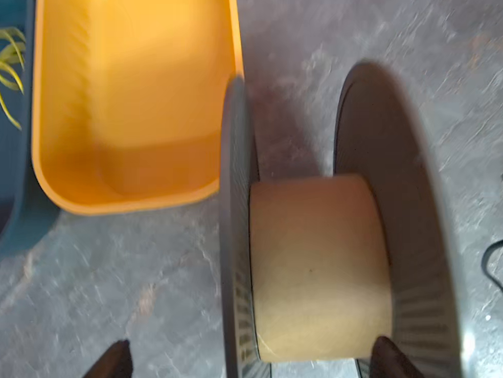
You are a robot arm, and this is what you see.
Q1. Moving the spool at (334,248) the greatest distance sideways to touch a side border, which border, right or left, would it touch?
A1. left

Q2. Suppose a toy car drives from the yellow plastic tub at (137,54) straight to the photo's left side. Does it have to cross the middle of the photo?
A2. no

